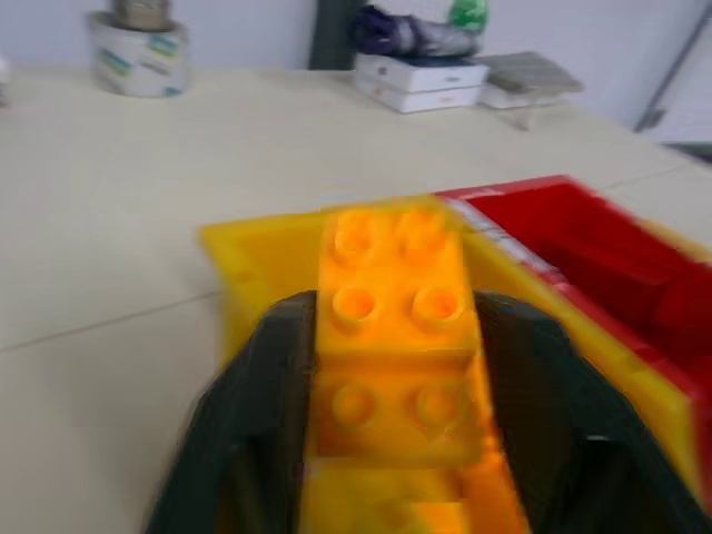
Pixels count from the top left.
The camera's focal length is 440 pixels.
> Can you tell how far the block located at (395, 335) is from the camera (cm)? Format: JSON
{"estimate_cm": 9.0}
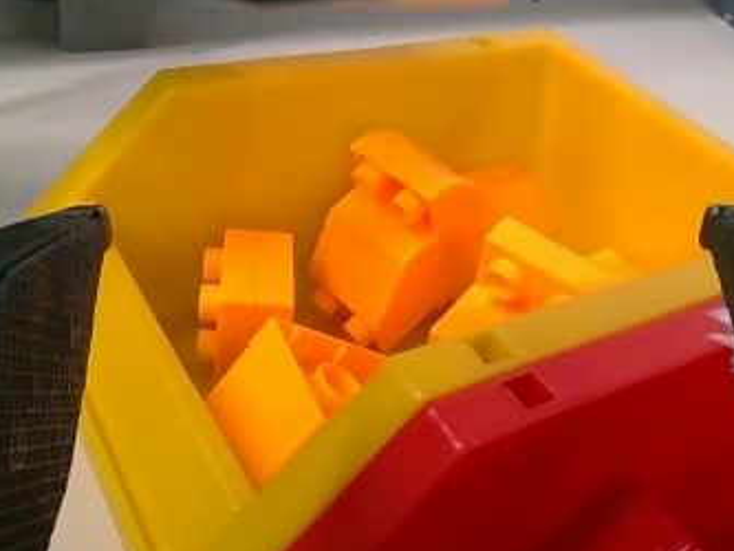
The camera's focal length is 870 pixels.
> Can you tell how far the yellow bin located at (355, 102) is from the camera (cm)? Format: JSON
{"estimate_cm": 24.1}
